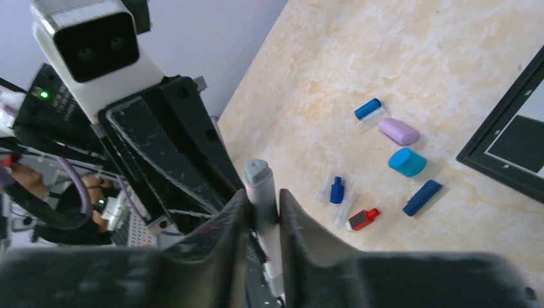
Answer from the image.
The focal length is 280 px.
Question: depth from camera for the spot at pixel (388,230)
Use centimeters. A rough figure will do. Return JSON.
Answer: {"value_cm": 29}

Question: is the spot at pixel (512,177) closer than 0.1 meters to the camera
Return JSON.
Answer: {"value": false}

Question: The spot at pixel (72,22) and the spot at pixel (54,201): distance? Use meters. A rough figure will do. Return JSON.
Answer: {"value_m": 0.88}

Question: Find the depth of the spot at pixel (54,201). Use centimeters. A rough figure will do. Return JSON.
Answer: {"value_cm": 81}

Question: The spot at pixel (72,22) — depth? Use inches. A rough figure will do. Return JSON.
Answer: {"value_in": 5}

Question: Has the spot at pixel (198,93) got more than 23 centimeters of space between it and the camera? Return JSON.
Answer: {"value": false}

